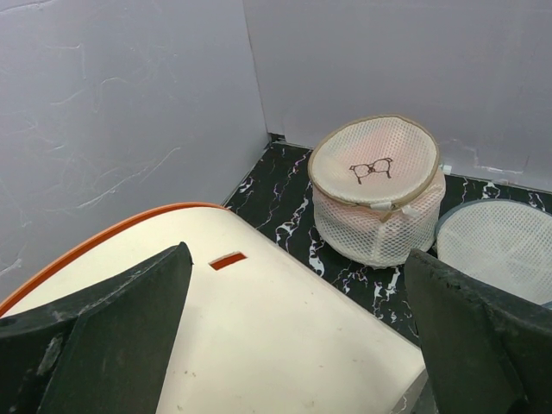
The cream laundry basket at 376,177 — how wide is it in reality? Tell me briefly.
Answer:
Approximately 16 centimetres.
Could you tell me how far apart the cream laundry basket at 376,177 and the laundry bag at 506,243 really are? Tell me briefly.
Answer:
Just about 18 centimetres.
